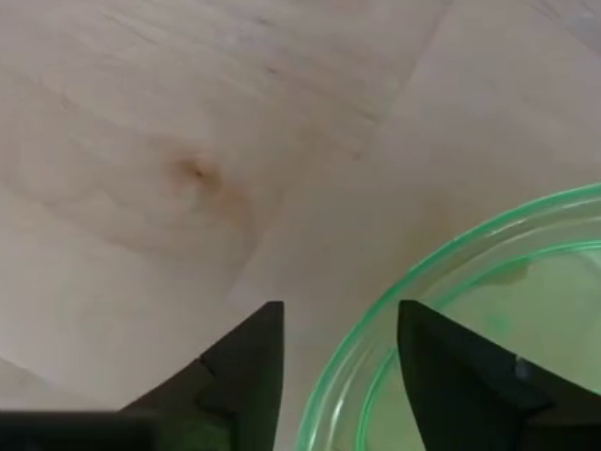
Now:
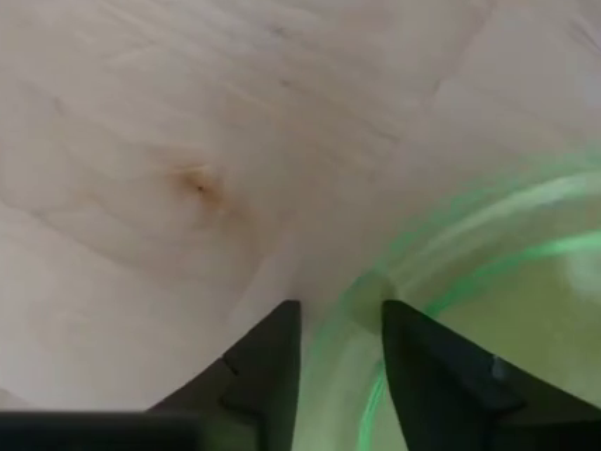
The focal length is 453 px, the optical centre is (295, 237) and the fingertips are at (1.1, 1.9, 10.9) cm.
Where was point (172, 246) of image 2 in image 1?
[174, 230]
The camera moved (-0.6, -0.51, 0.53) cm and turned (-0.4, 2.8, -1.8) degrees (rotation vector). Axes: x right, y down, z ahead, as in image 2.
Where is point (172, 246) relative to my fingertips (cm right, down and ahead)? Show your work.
Match in image 1: (174, 230)
Lens distortion: small
Corrected for the turn = (174, 230) rotated by (0.4, -2.8, 1.8) degrees = (150, 223)
Disparity in y = 223 - 246 = -23 px
Pixels from centre = 223 - 237 = -14 px
Depth = (focal length * move down - pixels from centre * move ahead) / disparity = (453 * (-0.51) - (-14) * 0.53) / (-23) = (-231.03 - (-7.42)) / (-23) = -223.61 / (-23) = 9.7 cm
Right of the camera = (x - centre x) * depth / focal length = (172 - 295) * 9.7 / 453 = -2.6 cm
Down from the camera = (y - centre y) * depth / focal length = (246 - 237) * 9.7 / 453 = 0.2 cm
From the fingertips = (right, down, depth) - fingertips = (-2.6, 0.2, 9.7) - (1.1, 1.9, 10.9) = (-3.7, -1.7, -1.2) cm
Between the fingers? no
